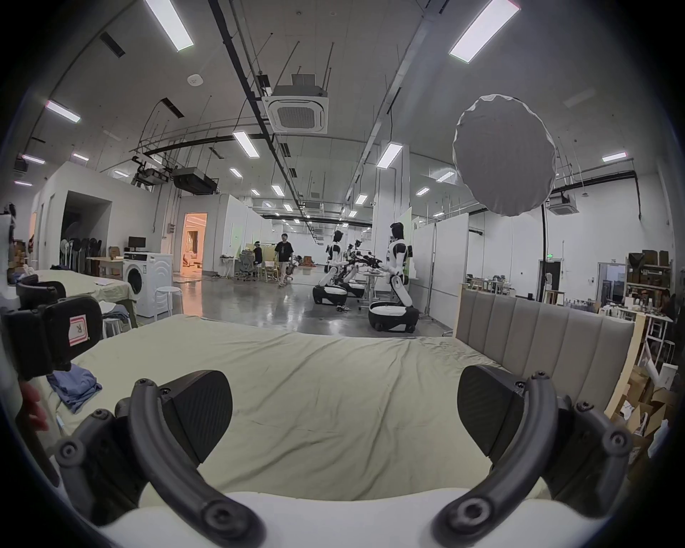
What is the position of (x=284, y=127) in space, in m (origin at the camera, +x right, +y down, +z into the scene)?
(-1.049, -2.670, 2.976)

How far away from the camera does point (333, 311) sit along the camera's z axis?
3.771 metres

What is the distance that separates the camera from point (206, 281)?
555.3 cm

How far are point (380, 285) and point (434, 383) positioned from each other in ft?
17.753

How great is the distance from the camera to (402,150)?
6.159 m

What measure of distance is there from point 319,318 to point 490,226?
1127.7cm

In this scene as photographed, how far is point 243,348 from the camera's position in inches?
33.52

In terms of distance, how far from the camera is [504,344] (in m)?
0.764

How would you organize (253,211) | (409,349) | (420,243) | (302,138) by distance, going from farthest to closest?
(253,211), (302,138), (420,243), (409,349)

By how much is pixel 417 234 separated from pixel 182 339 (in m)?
4.402

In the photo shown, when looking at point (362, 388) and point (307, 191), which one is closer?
point (362, 388)

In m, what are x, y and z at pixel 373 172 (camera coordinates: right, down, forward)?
(1.212, -3.898, 7.158)

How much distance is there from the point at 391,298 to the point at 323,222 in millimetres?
4793

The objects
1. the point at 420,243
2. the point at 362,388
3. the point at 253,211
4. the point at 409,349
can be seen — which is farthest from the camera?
the point at 253,211

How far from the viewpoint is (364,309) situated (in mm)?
4110

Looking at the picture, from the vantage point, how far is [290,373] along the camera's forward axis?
28.06 inches

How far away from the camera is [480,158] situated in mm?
1045

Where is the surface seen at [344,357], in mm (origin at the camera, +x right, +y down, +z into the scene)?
(12, 393, 906)

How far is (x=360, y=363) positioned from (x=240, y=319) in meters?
2.494

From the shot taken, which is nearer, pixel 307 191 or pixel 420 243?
pixel 420 243

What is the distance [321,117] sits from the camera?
2716 millimetres

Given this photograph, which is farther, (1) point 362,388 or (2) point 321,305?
(2) point 321,305

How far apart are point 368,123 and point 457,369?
21.941 feet
